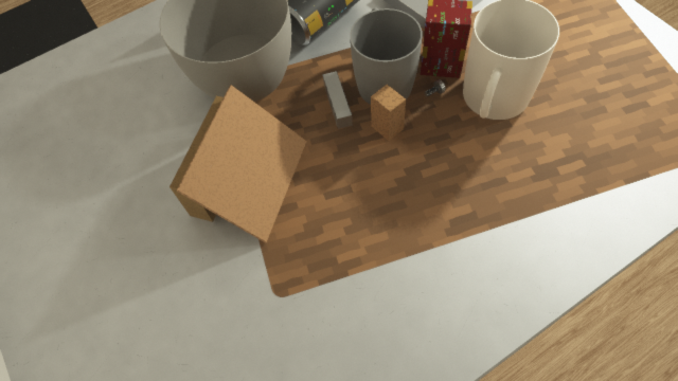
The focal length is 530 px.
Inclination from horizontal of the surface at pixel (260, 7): 79 deg
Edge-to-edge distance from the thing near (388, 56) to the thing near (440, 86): 1.7cm
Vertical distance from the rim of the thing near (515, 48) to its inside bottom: 11.3cm
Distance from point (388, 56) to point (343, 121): 12.1cm
